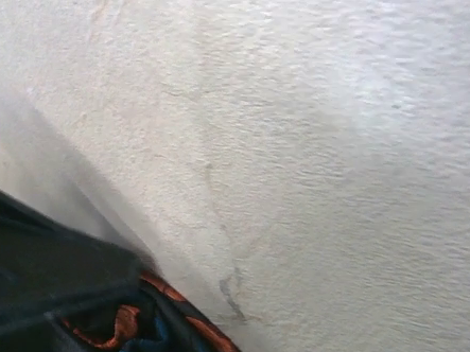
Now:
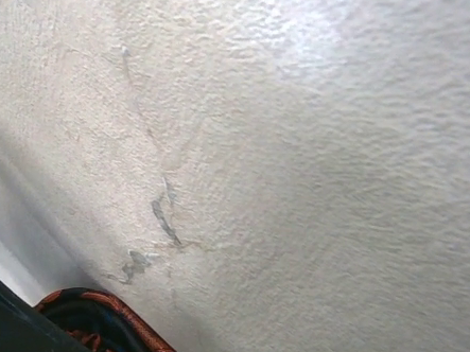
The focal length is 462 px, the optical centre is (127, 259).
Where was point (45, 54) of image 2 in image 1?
[133, 154]
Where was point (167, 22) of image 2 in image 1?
[247, 151]
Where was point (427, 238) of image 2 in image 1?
[456, 335]
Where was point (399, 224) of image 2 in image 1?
[434, 322]
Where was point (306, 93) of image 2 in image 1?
[360, 218]
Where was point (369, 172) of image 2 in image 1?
[410, 281]
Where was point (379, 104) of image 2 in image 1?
[418, 234]
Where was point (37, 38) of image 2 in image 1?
[128, 142]
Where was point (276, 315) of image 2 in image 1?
out of view
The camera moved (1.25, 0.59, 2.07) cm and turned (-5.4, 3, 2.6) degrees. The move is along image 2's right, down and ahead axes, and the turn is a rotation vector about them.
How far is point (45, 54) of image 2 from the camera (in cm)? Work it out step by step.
Same point in image 1: (133, 154)
Lens distortion: small
With the camera's turn undone = (133, 154) rotated by (5.4, -3, -2.6) degrees = (103, 107)
Shift in x = 103 - 45 = 58 px
Pixels from centre = 103 - 127 = -24 px
Depth = (focal length * move right - pixels from centre * move ahead) / shift = (462 * 1.25 - (-24) * 2.07) / 58 = (577.5 - (-49.68)) / 58 = 627.18 / 58 = 10.8 cm
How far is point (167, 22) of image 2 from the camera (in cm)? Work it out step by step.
Same point in image 1: (247, 151)
Lens distortion: small
With the camera's turn undone = (247, 151) rotated by (5.4, -3, -2.6) degrees = (218, 101)
Shift in y = 101 - 22 = 79 px
Pixels from centre = 101 - 259 = -158 px
Depth = (focal length * move down - pixels from centre * move ahead) / shift = (462 * 0.59 - (-158) * 2.07) / 79 = (272.58 - (-327.06)) / 79 = 599.64 / 79 = 7.6 cm
